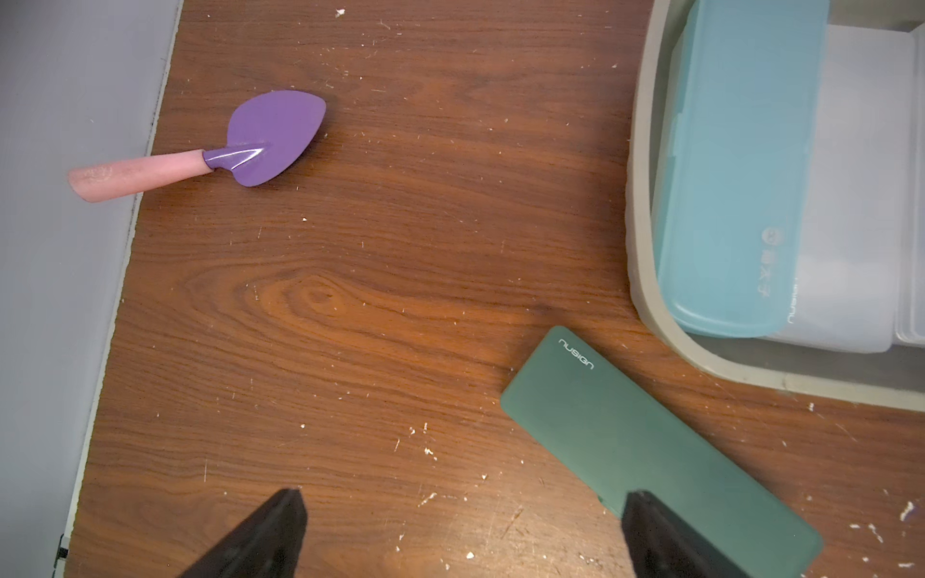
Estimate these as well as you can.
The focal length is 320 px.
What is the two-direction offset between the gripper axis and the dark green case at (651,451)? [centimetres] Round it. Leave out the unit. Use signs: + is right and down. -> 12, 8
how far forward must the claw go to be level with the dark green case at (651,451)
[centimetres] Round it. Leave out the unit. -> 8
